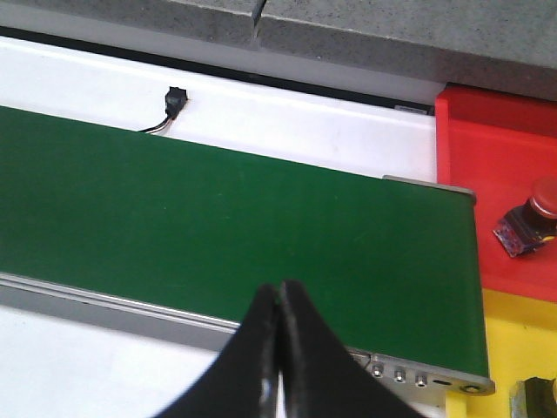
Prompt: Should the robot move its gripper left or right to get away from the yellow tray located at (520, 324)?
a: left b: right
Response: a

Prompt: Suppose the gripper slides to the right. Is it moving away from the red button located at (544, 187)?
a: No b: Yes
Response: a

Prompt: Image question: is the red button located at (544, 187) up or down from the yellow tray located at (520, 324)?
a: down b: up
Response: b

